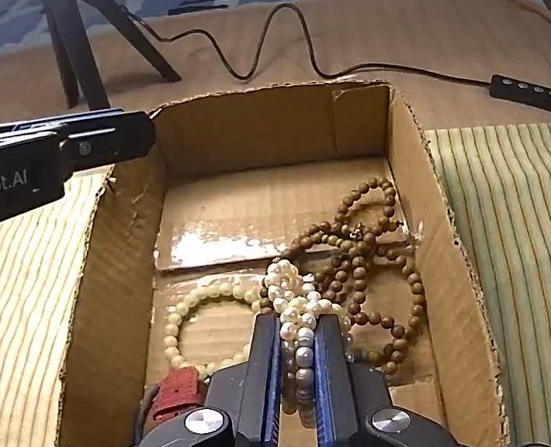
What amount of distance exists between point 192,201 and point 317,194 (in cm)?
8.3

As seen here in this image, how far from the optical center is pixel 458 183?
0.966 feet

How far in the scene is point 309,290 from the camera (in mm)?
132

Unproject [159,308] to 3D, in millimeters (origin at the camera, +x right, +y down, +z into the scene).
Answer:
(-68, 50, 273)

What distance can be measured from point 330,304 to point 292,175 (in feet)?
0.650

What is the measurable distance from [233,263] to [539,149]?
0.227m

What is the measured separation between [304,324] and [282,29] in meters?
0.404

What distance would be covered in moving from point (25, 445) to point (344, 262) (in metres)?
0.215

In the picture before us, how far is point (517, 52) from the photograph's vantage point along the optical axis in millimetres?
390

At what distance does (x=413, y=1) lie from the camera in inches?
18.38

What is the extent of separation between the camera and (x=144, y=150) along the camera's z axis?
18.1 cm

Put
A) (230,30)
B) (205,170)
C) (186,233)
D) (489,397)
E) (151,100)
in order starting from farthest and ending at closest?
(230,30) > (151,100) > (205,170) > (186,233) > (489,397)

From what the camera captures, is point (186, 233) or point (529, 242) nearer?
point (529, 242)

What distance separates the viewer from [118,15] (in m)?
0.360

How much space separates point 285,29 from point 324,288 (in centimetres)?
30.6

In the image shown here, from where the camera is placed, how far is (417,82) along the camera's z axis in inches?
14.83

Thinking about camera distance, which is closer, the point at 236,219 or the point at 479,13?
the point at 236,219

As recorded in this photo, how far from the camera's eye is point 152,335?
263 mm

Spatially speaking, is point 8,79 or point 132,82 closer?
point 132,82

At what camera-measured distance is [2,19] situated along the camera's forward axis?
69.8 centimetres

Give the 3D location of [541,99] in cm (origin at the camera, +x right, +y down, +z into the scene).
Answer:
(21.5, -10.0, 33.5)

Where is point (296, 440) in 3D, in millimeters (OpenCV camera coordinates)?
(9, 103, 209)

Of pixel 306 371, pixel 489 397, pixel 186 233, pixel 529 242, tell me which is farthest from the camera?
pixel 186 233
